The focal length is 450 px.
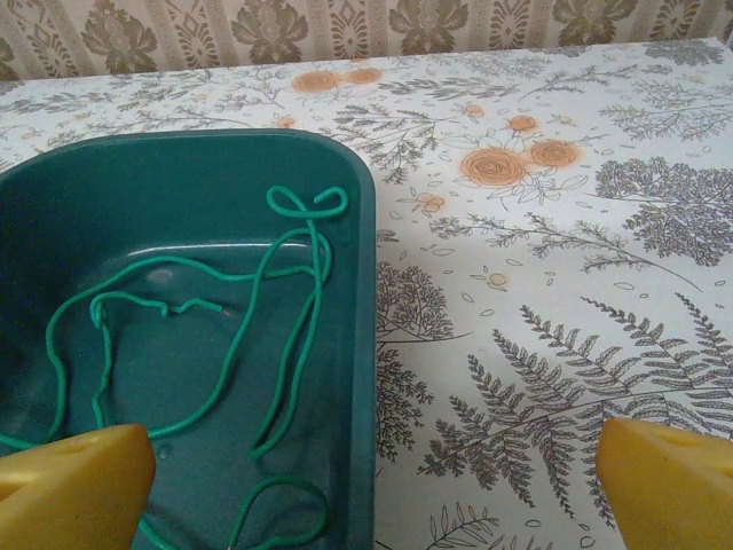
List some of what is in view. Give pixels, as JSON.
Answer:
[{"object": "green cable", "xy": [292, 332]}]

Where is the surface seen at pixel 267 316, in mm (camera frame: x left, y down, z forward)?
(47, 19, 207)

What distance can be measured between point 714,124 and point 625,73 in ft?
0.276

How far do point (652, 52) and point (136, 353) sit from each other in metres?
0.438

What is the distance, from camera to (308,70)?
389mm

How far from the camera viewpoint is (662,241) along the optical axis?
22.8 centimetres

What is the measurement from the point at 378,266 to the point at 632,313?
0.120 m

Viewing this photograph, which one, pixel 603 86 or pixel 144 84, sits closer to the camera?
pixel 603 86

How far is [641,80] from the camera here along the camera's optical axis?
0.337m

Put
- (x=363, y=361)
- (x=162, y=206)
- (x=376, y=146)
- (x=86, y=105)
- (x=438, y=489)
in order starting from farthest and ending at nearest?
(x=86, y=105) → (x=376, y=146) → (x=162, y=206) → (x=438, y=489) → (x=363, y=361)

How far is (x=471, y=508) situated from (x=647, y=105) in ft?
0.994

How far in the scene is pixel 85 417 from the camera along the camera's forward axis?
179mm

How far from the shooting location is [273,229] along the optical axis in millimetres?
216

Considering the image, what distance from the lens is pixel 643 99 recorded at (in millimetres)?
320

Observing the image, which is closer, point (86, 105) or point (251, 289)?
point (251, 289)

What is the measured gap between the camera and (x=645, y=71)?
0.346 meters

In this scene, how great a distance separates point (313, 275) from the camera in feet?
0.713

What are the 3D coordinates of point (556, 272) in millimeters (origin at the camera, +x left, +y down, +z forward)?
(-92, -1, 219)
